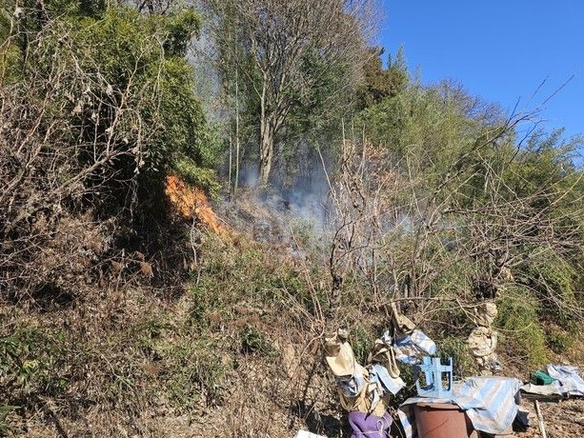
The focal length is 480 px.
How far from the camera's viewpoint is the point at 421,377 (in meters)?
5.07

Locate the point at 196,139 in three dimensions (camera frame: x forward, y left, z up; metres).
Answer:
(6.79, 1.35, 1.13)

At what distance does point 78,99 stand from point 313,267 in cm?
409

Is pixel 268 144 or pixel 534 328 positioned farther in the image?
pixel 268 144

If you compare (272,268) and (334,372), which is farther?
(272,268)

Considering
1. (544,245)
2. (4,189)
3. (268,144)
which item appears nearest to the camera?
(4,189)

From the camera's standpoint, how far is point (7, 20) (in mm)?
5834

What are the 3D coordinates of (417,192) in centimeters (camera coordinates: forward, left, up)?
(853, -225, 47)

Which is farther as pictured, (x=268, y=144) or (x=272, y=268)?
(x=268, y=144)

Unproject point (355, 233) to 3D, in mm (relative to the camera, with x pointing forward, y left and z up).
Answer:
(5119, -684, -158)

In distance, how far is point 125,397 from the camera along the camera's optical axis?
466 centimetres

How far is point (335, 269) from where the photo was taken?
531cm

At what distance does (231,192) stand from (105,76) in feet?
24.1

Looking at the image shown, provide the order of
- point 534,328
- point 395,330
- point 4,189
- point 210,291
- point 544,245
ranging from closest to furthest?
point 4,189
point 395,330
point 544,245
point 210,291
point 534,328

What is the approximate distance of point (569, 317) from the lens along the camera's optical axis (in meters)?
9.72

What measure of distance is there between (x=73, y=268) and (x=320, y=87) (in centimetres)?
1064

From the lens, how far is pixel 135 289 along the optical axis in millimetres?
6631

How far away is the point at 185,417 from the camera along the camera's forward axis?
4939mm

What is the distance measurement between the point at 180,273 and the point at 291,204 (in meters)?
7.71

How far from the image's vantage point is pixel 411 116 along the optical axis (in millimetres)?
14945

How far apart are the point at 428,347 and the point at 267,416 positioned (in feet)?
5.79

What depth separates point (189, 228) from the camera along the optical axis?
8107 millimetres

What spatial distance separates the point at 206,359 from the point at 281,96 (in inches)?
404
